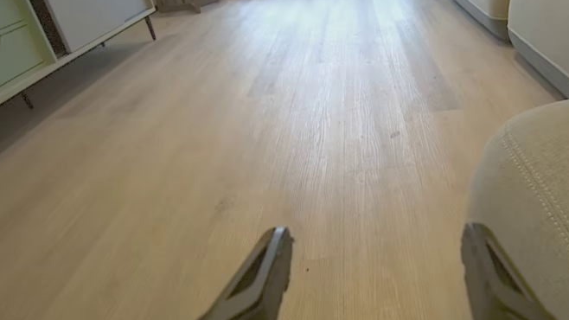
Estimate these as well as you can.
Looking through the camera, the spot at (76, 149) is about 1.51 m away.
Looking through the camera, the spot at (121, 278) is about 0.90 m away.
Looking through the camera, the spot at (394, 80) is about 1.47 m away.
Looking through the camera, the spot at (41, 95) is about 2.12 m away.
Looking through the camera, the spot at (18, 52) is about 1.68 m away.
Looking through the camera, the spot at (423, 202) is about 0.86 m away.
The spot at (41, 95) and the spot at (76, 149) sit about 0.78 m from each other.
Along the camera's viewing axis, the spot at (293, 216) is 0.93 m out.
